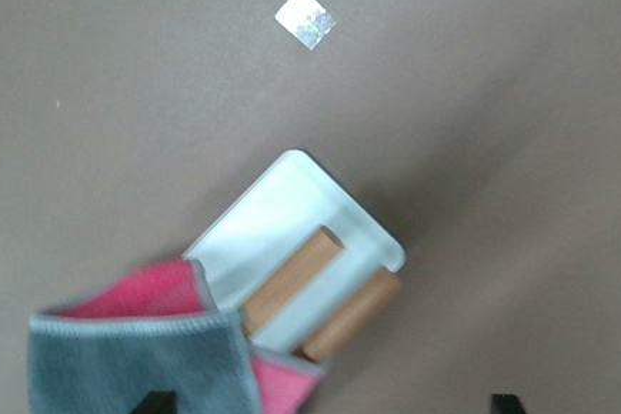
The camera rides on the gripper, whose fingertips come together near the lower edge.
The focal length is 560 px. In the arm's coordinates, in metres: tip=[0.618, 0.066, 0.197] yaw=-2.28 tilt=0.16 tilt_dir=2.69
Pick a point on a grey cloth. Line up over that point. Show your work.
Grey cloth: pixel (94, 369)
Going straight down, the gripper lands at: (340, 219)
Offset right in the image ≈ -0.110 m
Offset up in the image ≈ -0.033 m
Image right, in the arm's axes = (cos(yaw), sin(yaw)) = (cos(-2.28), sin(-2.28)) = (-0.651, -0.759)
Image up, in the arm's axes = (-sin(yaw), cos(yaw)) = (0.759, -0.651)
Move = offset right × image right + offset up × image up = -0.110 × (-0.651, -0.759) + (-0.033) × (0.759, -0.651) = (0.047, 0.105) m
Target = tip + move = (0.618, 0.066) + (0.047, 0.105) = (0.665, 0.171) m
Distance to move = √(0.047² + 0.105²) = 0.115 m
Lined up already (within 0.02 m)? 0.115 ≥ 0.02, so no
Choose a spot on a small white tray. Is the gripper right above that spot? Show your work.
Small white tray: pixel (294, 199)
Going straight down, the gripper lands at: (340, 219)
Offset right in the image ≈ -0.029 m
Offset up in the image ≈ 0.014 m
Image right, in the arm's axes = (cos(yaw), sin(yaw)) = (cos(-2.28), sin(-2.28)) = (-0.651, -0.759)
Image up, in the arm's axes = (-sin(yaw), cos(yaw)) = (0.759, -0.651)
Move = offset right × image right + offset up × image up = -0.029 × (-0.651, -0.759) + 0.014 × (0.759, -0.651) = (0.030, 0.013) m
Target = tip + move = (0.618, 0.066) + (0.030, 0.013) = (0.648, 0.079) m
Distance to move = √(0.030² + 0.013²) = 0.033 m
Lined up (within 0.02 m)? 0.033 ≥ 0.02, so no
